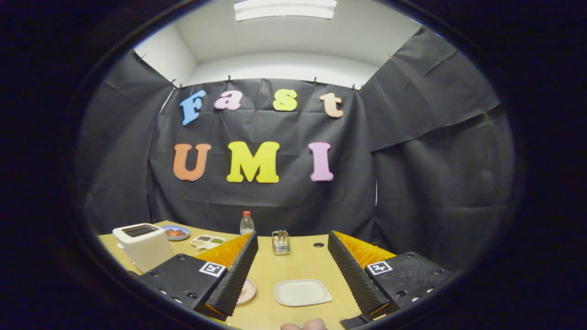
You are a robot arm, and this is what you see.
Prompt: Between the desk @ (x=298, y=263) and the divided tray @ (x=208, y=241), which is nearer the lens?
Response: It looks like the desk is nearer.

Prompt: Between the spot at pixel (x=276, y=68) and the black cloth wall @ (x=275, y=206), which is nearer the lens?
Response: It looks like the black cloth wall @ (x=275, y=206) is nearer.

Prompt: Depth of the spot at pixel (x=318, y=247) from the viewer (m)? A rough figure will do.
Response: Its depth is about 0.62 meters.

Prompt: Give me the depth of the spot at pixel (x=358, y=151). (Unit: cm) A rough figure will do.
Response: Roughly 105 centimeters.

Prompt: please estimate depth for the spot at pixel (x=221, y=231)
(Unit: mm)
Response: It's roughly 807 millimeters from the lens.

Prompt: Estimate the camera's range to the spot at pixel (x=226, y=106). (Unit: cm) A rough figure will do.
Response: 97 centimeters from the camera.

